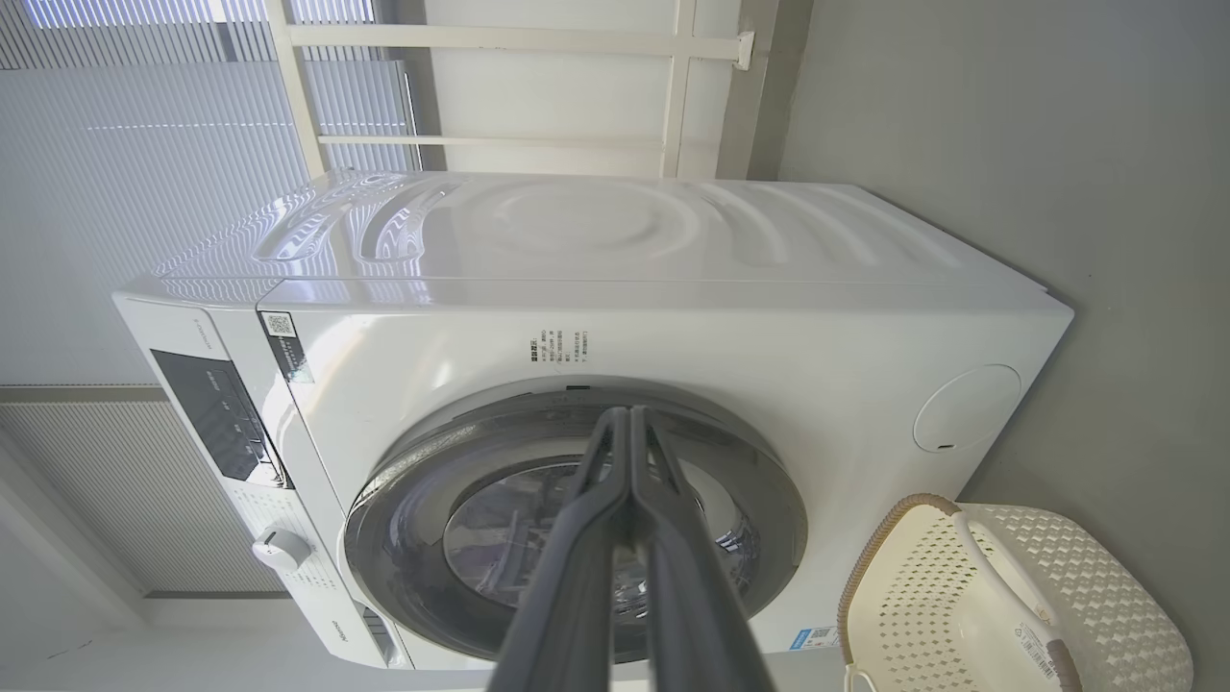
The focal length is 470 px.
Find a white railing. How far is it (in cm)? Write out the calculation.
Position in the image: (685, 46)
Edges: (285, 88), (686, 88)
Size in pixels = 686 − 285 = 401 px
Physical size ≈ 75.5 cm
Distance from the camera = focal length × physical size ÷ size in pixels = 470 × 75.5 ÷ 401 = 88.5 cm
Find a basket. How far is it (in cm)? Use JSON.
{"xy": [942, 604], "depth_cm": 50.9}
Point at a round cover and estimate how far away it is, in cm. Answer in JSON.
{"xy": [458, 503], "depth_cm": 43.2}
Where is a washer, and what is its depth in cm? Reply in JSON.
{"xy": [399, 337], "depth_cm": 33.9}
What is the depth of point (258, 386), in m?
0.36
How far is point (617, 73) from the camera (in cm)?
92.8
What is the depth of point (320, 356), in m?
0.34
